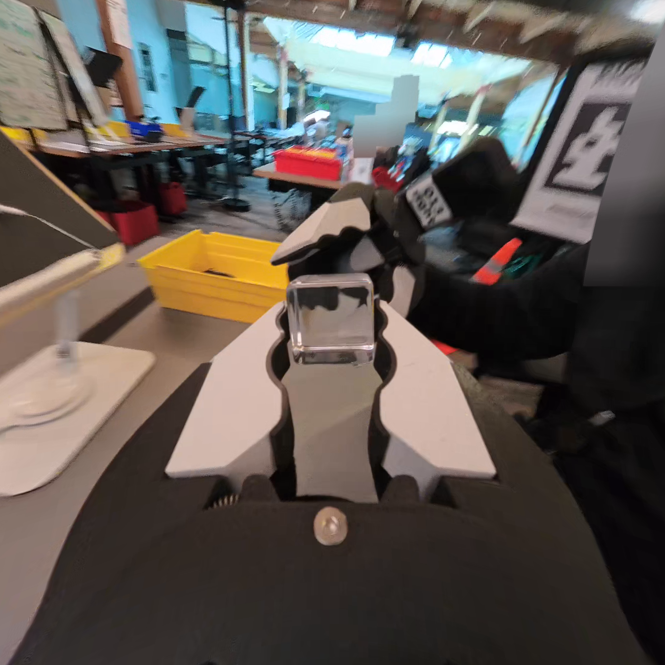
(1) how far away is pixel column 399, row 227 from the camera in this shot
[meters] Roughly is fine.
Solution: About 0.24 m.
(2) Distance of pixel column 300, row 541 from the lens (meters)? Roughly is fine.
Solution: About 0.05 m.
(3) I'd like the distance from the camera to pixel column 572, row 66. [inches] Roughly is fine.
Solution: About 20 in.
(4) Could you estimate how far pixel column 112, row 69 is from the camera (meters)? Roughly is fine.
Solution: About 1.91 m.
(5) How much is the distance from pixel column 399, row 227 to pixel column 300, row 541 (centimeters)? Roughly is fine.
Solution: About 23 cm.
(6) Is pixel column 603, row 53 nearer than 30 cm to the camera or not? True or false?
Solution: False.
